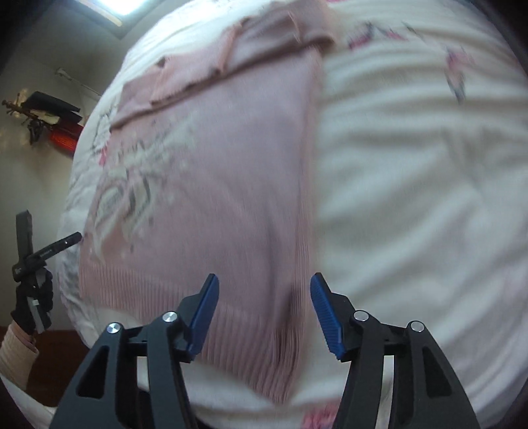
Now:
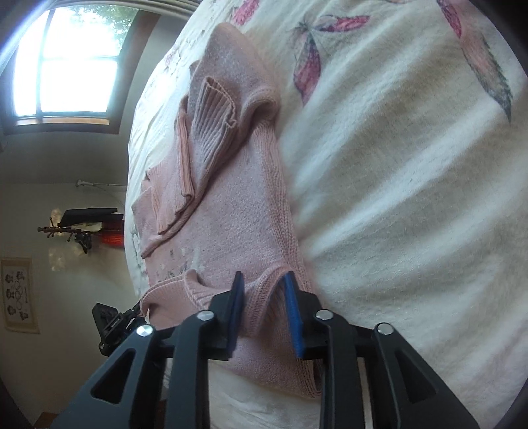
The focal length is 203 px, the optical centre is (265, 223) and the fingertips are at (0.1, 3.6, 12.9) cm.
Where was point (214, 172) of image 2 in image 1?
[253, 62]
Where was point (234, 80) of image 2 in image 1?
[308, 22]
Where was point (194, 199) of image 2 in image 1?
[219, 75]
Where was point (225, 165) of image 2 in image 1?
[267, 61]
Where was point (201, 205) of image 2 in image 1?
[222, 83]
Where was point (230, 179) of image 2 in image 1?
[269, 70]
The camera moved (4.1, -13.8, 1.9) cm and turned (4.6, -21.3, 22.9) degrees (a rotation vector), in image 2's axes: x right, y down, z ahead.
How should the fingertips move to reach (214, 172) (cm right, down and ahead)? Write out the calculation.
In image 1: (253, 62)
Lens distortion: too large to triangulate
Depth by eye ≈ 21.7 cm
Right of the camera ≈ -5.7 cm
Down from the camera ≈ -5.6 cm
Offset = (right, down, depth) - fingertips = (-5.7, -5.6, 21.7) - (0.1, 3.6, 12.9) = (-5.8, -9.2, 8.8) cm
Would the fingertips close on that exact spot? no
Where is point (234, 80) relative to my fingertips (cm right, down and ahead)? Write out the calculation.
In image 1: (308, 22)
Lens distortion: too large to triangulate
Depth by eye ≈ 15.9 cm
Right of the camera ≈ -3.0 cm
Down from the camera ≈ -13.9 cm
Offset = (right, down, depth) - fingertips = (-3.0, -13.9, 15.9) - (0.1, 3.6, 12.9) = (-3.1, -17.5, 3.0) cm
Would the fingertips close on that exact spot? no
